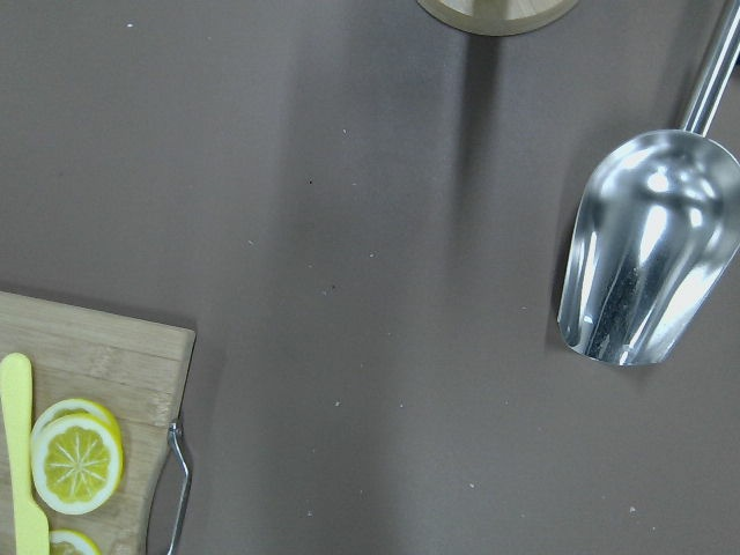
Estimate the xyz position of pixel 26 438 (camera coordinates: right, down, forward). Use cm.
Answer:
(-22.4, 10.6, 34.6)

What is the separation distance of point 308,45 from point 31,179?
0.225 meters

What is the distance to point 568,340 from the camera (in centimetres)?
35.1

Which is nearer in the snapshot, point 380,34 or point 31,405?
point 31,405

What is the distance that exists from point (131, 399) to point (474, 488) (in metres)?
0.234

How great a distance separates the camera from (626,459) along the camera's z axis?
35.0cm

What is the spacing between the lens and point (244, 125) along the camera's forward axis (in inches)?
15.22

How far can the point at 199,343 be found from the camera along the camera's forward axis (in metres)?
0.372

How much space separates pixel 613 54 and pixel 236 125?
273 millimetres

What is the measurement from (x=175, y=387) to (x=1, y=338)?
0.127 metres

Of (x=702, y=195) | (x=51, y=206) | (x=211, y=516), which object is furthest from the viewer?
(x=51, y=206)

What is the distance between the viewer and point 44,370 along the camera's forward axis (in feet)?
1.176

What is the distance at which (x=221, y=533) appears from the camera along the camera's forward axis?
0.358m

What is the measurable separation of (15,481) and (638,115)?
484mm

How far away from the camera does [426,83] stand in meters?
0.383

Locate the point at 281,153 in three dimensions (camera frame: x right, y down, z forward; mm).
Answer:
(-64, -88, 383)

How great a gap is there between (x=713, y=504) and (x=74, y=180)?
491mm

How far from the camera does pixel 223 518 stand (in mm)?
359

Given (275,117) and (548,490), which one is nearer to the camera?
(548,490)

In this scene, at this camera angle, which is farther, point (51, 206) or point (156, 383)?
point (51, 206)

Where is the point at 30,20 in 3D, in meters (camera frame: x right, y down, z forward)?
(-0.260, -0.195, 0.405)

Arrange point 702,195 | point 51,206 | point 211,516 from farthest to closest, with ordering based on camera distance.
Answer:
1. point 51,206
2. point 211,516
3. point 702,195

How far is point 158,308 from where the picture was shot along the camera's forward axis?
14.81 inches
